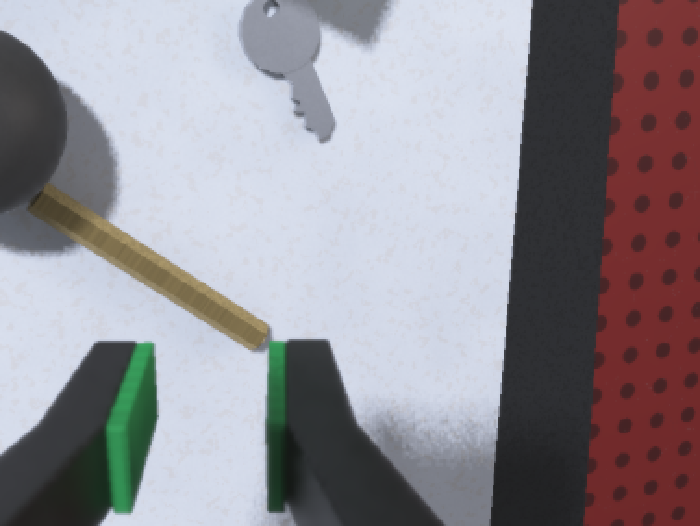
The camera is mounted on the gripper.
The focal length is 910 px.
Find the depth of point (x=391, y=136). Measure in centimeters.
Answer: 23.7 centimeters
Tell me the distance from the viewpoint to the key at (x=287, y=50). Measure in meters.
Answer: 0.218 meters
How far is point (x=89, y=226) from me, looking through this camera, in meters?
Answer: 0.207 meters
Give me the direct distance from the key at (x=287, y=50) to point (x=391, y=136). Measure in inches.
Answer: 1.4 inches
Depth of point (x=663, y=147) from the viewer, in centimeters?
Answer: 103.8 centimeters
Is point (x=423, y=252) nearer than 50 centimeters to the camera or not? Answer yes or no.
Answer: yes
